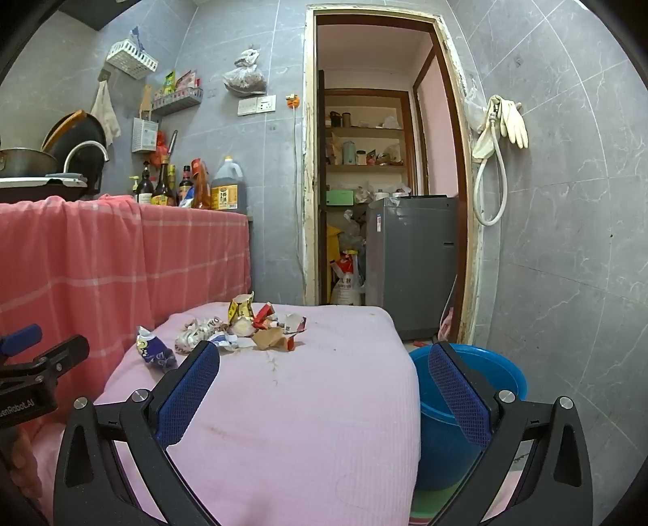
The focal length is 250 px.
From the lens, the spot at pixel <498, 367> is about sixteen inches away.
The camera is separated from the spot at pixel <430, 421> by twelve inches.
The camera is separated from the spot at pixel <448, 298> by fifty-two inches.
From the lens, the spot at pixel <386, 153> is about eighty-two inches away.
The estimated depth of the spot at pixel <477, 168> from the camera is thirty-two inches.
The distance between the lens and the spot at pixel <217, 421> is eight inches.
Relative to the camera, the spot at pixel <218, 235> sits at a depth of twenty-six inches.
